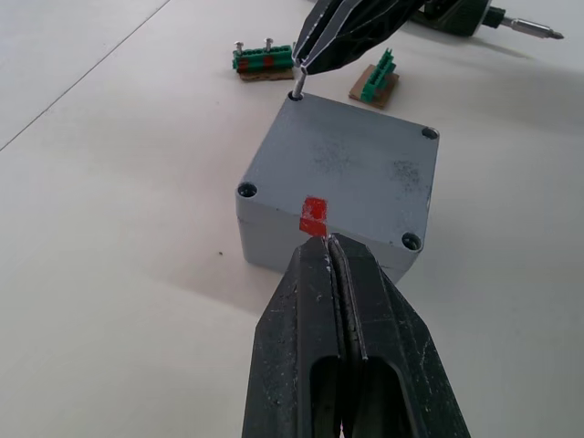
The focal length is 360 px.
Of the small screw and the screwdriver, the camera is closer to the small screw.
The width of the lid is 73 mm.
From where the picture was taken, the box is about 161 mm away.
